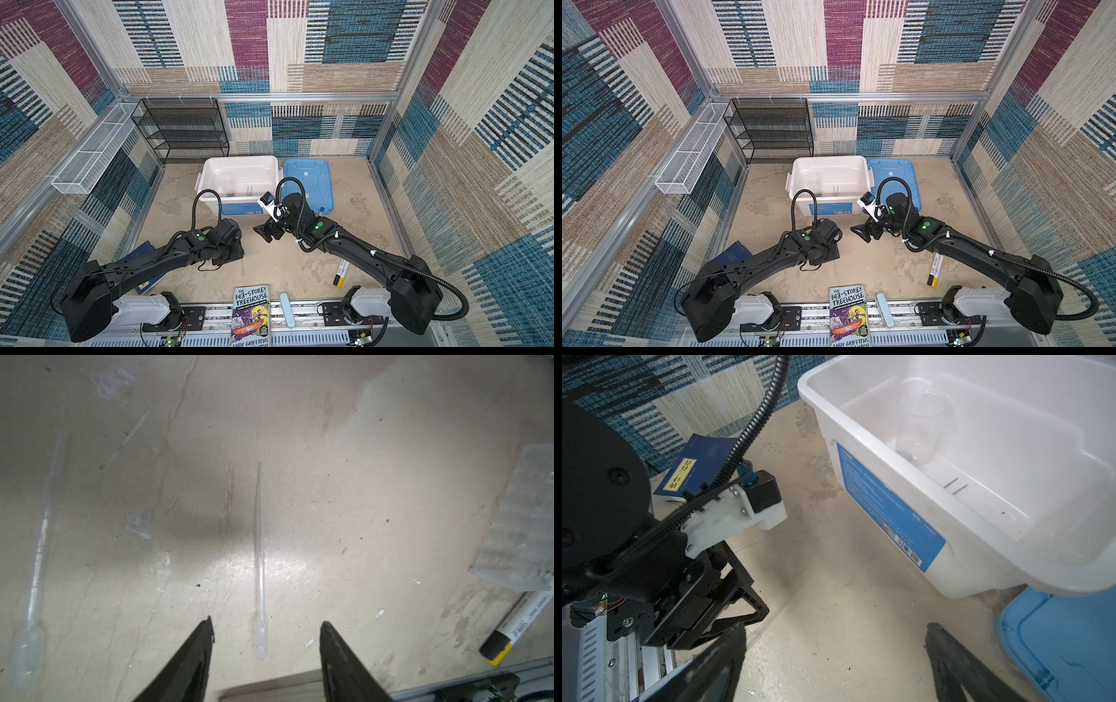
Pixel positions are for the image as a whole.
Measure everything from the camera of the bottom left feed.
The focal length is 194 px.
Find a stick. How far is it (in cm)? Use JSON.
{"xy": [260, 535], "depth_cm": 14.1}
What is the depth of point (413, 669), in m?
0.241
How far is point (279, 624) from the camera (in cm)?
16.5
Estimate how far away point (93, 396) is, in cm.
9.8
